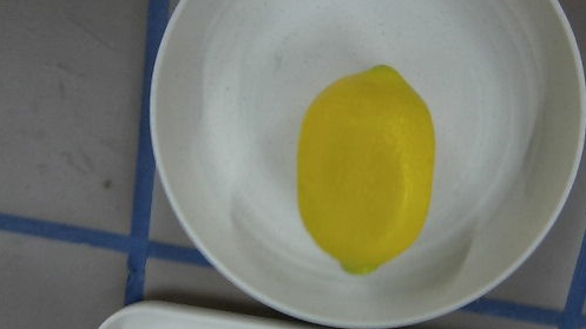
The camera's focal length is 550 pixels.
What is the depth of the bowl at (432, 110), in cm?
25.1
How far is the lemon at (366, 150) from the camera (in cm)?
23.8
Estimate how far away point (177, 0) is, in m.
0.263
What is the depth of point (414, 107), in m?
0.223
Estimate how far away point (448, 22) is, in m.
0.258
